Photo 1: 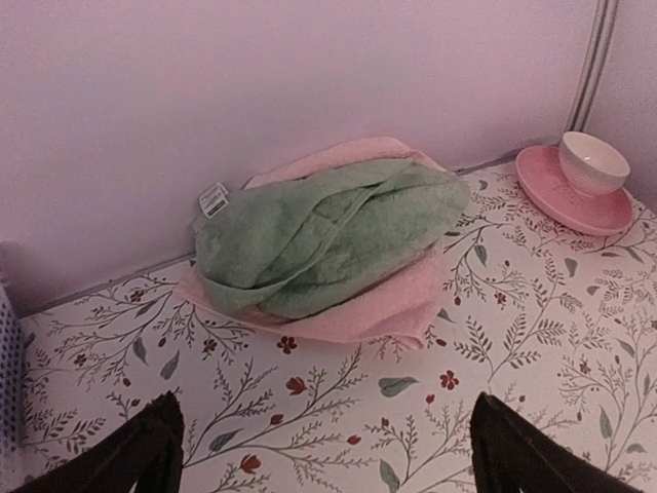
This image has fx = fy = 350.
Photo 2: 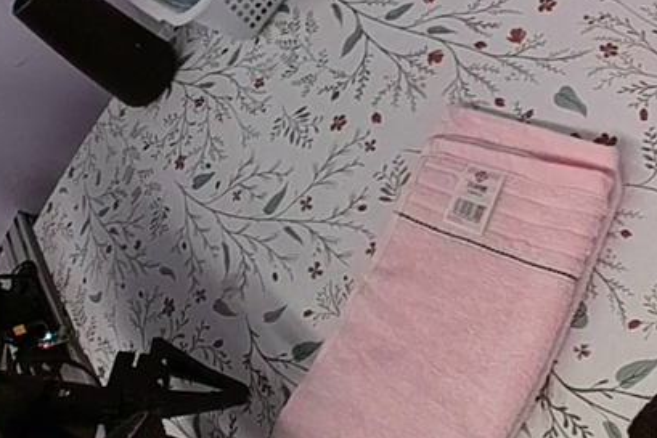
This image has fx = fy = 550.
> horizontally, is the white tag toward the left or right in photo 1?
left
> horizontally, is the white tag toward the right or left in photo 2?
right
